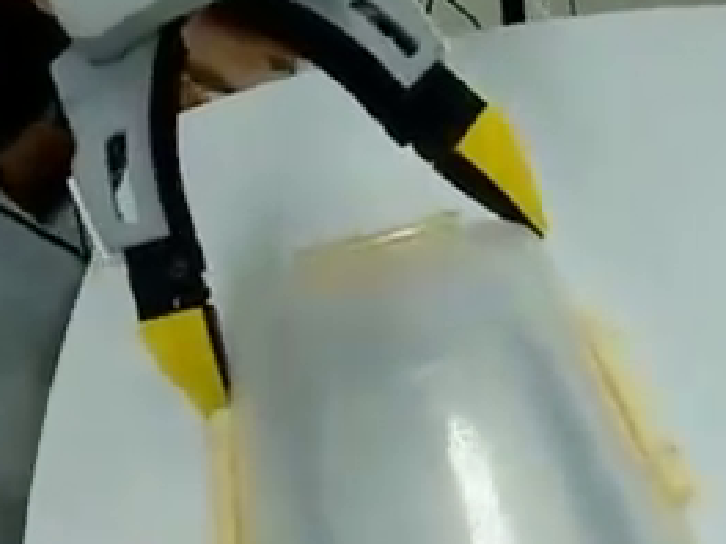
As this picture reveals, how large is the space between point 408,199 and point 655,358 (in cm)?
17.6

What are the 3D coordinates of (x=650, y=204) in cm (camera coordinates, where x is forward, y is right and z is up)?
(29.4, 15.9, 4.0)

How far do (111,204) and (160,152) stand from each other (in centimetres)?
2.2

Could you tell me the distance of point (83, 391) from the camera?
295 mm

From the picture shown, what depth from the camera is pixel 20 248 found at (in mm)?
355

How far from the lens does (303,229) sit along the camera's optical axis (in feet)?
1.137

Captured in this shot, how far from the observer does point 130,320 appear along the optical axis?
0.329 metres

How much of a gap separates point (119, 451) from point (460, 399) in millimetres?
171

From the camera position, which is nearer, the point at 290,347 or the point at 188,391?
the point at 188,391

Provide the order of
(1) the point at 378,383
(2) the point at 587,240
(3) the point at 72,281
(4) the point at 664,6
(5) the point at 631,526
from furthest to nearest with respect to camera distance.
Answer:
(4) the point at 664,6 > (3) the point at 72,281 > (2) the point at 587,240 > (1) the point at 378,383 > (5) the point at 631,526

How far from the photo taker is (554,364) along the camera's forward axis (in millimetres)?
210

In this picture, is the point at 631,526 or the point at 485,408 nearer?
the point at 631,526

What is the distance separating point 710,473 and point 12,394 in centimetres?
38.0

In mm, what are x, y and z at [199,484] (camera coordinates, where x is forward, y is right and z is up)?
(235, -75, -91)

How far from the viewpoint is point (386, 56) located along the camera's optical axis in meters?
0.176

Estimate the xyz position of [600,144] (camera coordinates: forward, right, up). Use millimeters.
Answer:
(347, 151, 85)

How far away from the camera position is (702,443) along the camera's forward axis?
189 mm

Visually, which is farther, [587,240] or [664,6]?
[664,6]

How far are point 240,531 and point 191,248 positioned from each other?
0.108 meters

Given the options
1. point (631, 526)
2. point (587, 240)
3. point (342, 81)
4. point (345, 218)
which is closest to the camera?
point (631, 526)

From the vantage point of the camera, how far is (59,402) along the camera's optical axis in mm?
293

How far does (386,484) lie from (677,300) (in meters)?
0.161

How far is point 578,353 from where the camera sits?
219mm
